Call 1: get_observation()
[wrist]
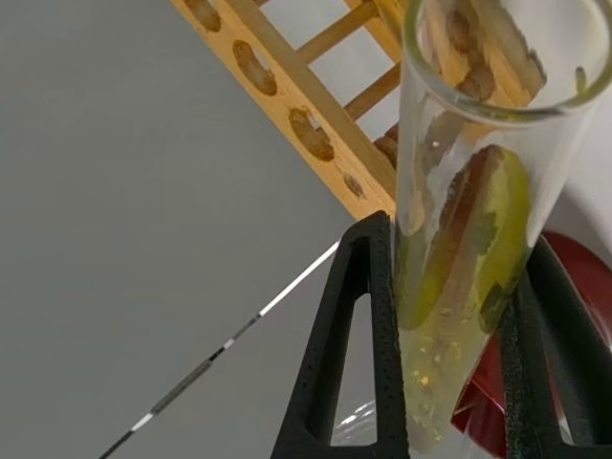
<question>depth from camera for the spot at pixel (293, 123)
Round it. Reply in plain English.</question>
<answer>The spot at pixel (293, 123) sits about 10 in away.</answer>
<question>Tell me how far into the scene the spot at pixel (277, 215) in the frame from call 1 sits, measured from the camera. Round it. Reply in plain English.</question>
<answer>Roughly 18 in from the viewpoint.</answer>
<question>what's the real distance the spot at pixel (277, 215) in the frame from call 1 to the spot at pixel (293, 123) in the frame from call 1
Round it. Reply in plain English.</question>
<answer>Best guess: 8 in.</answer>
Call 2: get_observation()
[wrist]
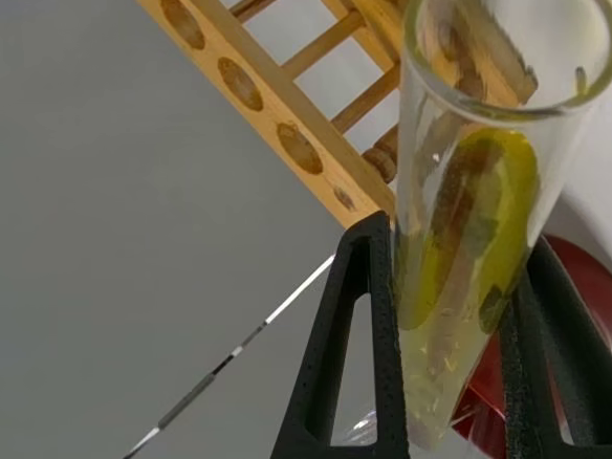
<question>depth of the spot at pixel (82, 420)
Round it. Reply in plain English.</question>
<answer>Maybe 16 in.</answer>
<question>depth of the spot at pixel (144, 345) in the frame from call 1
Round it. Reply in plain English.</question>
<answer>Estimated at 17 in.</answer>
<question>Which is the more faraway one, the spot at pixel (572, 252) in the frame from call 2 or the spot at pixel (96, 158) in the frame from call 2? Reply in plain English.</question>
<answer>The more distant is the spot at pixel (96, 158) in the frame from call 2.</answer>
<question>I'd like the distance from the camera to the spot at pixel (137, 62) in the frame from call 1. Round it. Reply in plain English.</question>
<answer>The camera is 18 in from the spot at pixel (137, 62) in the frame from call 1.</answer>
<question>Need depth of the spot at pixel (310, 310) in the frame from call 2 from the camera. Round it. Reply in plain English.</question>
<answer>Roughly 18 in from the viewpoint.</answer>
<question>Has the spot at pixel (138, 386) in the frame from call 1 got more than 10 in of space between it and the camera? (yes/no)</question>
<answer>yes</answer>
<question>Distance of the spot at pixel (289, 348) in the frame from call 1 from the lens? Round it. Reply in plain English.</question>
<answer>Roughly 18 in.</answer>
